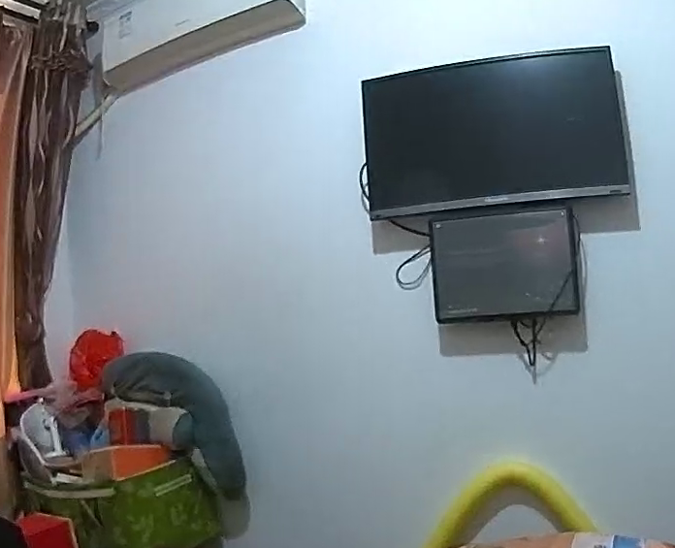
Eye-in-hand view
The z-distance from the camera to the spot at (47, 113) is 2181 mm.
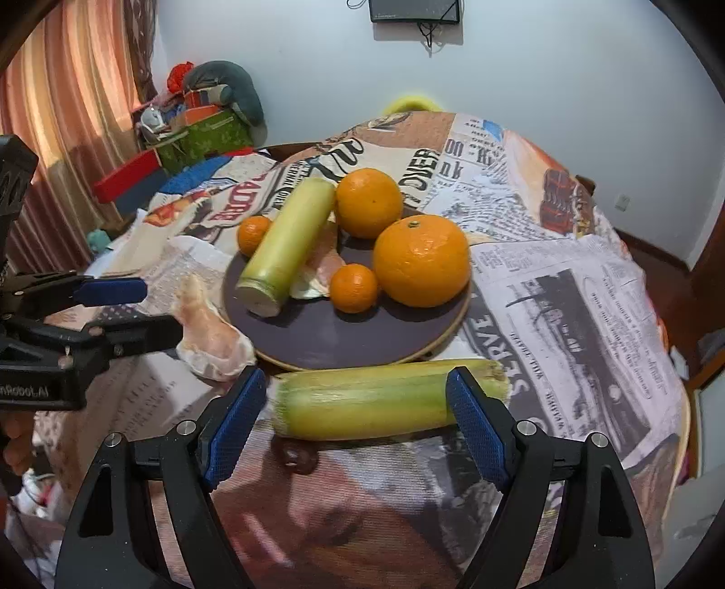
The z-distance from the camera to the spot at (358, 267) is 187 mm.
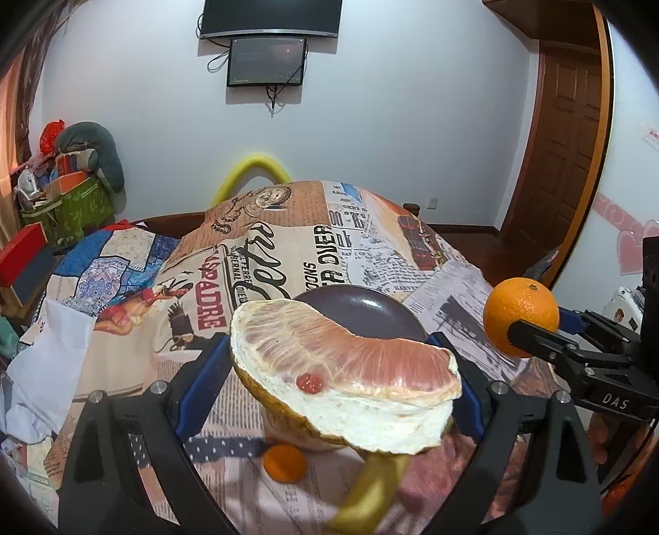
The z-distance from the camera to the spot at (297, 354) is 87 mm.
